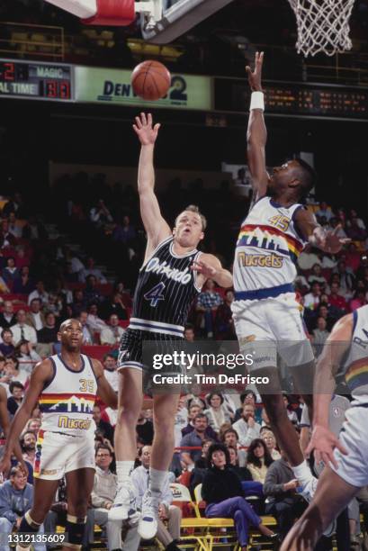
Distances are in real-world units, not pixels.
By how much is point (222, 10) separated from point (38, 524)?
16652mm

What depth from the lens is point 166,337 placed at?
7.85m

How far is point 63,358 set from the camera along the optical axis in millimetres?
9000

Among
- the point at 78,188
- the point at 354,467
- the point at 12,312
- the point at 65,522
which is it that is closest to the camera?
the point at 354,467

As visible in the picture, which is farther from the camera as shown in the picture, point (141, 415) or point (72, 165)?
point (72, 165)

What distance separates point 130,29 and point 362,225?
277 inches

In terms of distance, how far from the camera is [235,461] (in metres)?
12.0

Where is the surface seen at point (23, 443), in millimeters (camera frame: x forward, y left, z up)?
(11258, 1875, -1965)

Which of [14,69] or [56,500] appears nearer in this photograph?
[56,500]

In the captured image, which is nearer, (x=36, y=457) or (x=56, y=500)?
(x=36, y=457)

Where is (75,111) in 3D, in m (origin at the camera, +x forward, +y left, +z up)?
(23.50, 2.66, 4.01)

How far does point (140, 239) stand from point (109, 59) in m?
3.74

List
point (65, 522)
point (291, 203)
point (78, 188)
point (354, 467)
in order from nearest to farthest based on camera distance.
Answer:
point (354, 467)
point (291, 203)
point (65, 522)
point (78, 188)

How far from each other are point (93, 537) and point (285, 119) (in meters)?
13.2

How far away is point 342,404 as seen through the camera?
9.35 m

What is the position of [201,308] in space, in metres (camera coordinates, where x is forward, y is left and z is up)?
(17.25, -0.32, -0.59)

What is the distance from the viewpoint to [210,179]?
2572 cm

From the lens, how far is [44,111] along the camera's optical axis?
907 inches

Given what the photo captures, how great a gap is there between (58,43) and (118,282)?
5407 millimetres

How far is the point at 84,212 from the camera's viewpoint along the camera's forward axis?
21.4 m

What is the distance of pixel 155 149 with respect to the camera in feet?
84.5

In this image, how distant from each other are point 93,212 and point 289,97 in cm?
488

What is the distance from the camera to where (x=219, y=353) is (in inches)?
547
